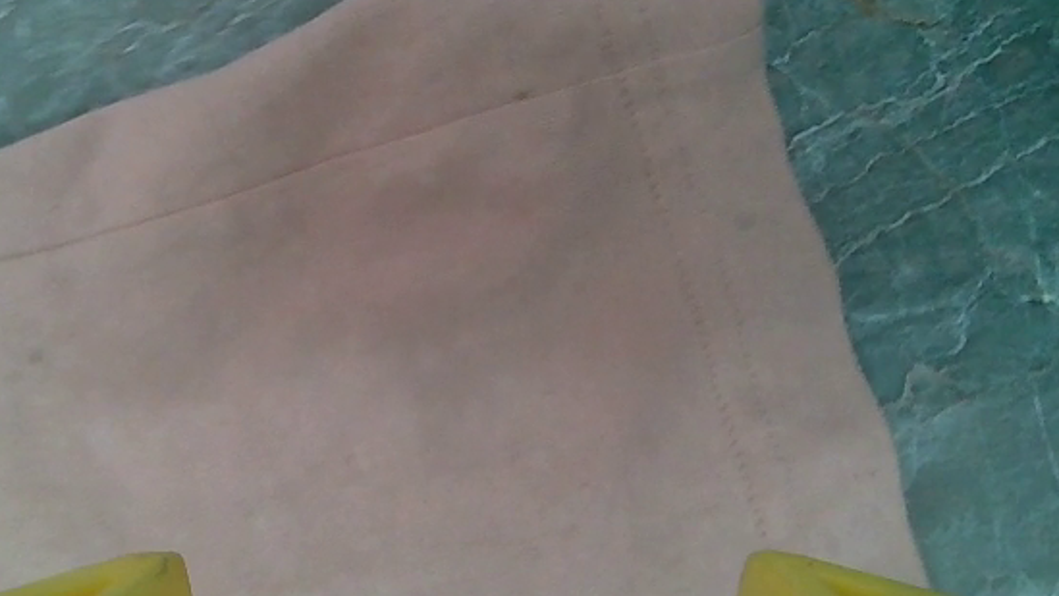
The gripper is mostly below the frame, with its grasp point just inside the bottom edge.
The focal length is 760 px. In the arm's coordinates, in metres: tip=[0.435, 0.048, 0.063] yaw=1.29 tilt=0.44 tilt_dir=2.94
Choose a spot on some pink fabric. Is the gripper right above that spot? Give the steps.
Pink fabric: at (425, 319)
Where the gripper would land: (472, 493)
Gap right in the picture ≈ -0.009 m
Gap up in the picture ≈ 0.032 m
Picture right, in the arm's axes = (cos(yaw), sin(yaw)) = (cos(1.29), sin(1.29)) = (0.277, 0.961)
Picture up, in the arm's axes = (-sin(yaw), cos(yaw)) = (-0.961, 0.277)
Move = gap right · picture right + gap up · picture up = -0.009 · (0.277, 0.961) + 0.032 · (-0.961, 0.277) = (-0.033, 0.000) m
Goal = tip + move = (0.435, 0.048) + (-0.033, 0.000) = (0.402, 0.048) m
Distance to move = √((-0.033)² + 0.000²) = 0.033 m
Lined up (within 0.02 m)? 0.033 ≥ 0.02, so no
